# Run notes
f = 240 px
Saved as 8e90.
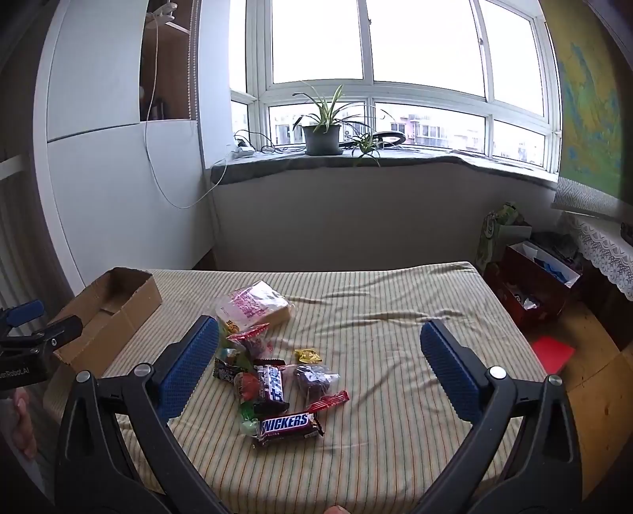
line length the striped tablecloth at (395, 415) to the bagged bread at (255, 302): 253 mm.
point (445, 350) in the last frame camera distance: 82 mm.
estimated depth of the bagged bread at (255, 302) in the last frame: 358 mm.
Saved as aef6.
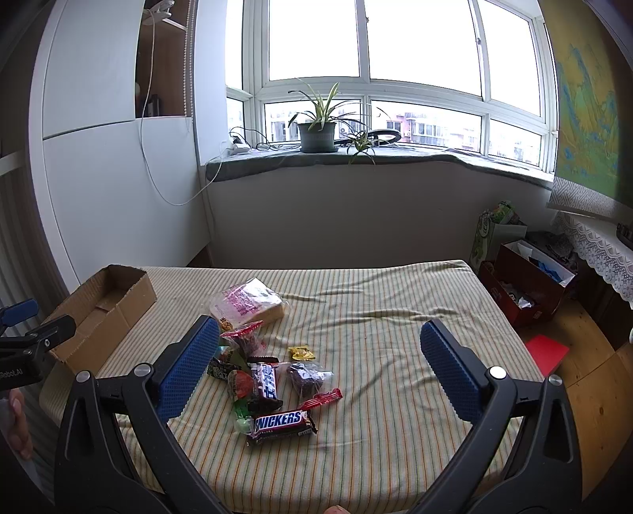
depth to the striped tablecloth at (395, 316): 362 mm.
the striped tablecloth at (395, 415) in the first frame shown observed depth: 213 mm.
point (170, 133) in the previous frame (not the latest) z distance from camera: 608 mm.
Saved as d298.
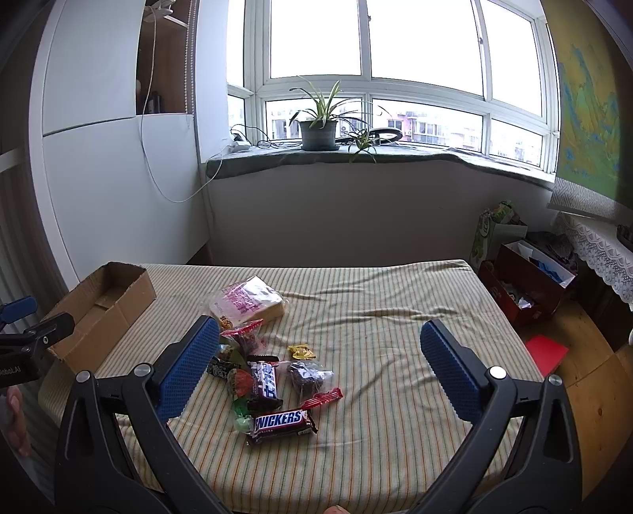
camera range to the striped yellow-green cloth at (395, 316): 359 mm.
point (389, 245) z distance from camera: 889 mm.
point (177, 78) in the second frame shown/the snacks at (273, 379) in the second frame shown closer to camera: The snacks at (273, 379) in the second frame shown.
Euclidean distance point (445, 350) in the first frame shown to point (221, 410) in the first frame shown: 262 mm.
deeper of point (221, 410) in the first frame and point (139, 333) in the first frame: Point (139, 333) in the first frame.
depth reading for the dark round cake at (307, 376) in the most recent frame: 239 mm.
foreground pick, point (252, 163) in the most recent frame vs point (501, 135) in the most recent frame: Point (252, 163) in the most recent frame.
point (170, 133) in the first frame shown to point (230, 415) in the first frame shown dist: 775 mm.
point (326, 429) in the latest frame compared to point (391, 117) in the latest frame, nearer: Point (326, 429) in the latest frame.
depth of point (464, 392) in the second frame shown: 63 mm.
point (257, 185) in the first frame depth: 837 mm.
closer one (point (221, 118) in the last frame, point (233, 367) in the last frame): Point (233, 367) in the last frame.
